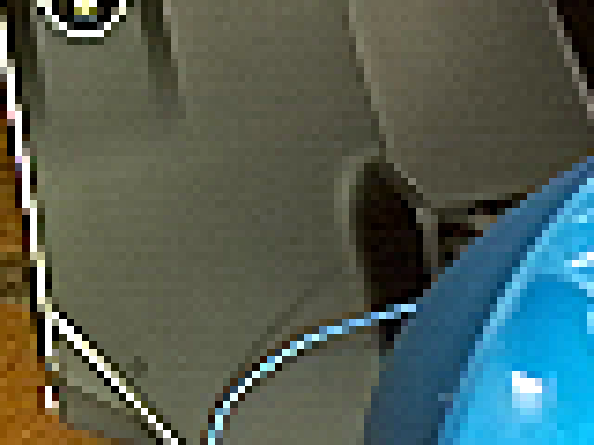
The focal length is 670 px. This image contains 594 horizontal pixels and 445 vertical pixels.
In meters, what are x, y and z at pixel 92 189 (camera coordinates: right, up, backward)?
(-0.125, 0.020, -0.404)

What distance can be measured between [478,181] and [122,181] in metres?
0.250

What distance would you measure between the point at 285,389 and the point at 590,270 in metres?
0.252

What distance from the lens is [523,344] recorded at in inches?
7.09

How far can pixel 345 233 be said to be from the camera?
0.430 metres

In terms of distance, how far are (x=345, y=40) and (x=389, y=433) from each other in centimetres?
36.5

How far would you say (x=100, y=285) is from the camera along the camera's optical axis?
393 millimetres

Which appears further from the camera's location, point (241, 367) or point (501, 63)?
point (501, 63)

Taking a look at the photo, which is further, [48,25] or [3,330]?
[3,330]

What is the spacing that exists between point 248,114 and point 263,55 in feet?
0.139

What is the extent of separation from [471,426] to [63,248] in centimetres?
28.8

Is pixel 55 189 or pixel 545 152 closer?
pixel 55 189

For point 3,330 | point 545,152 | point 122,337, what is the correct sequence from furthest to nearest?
point 3,330 → point 545,152 → point 122,337

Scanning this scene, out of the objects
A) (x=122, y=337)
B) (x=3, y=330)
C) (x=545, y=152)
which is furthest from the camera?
(x=3, y=330)

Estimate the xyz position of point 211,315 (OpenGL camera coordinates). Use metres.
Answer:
(-0.052, -0.056, -0.403)

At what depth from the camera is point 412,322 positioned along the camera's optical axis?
14.6 cm

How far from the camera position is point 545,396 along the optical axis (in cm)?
18.1

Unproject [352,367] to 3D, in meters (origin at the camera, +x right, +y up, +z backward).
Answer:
(0.033, -0.089, -0.413)

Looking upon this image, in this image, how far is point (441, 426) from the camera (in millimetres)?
113

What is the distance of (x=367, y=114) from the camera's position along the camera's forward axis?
0.450 metres

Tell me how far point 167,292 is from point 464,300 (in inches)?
11.54

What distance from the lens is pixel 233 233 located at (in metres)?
0.416

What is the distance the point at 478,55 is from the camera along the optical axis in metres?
0.523
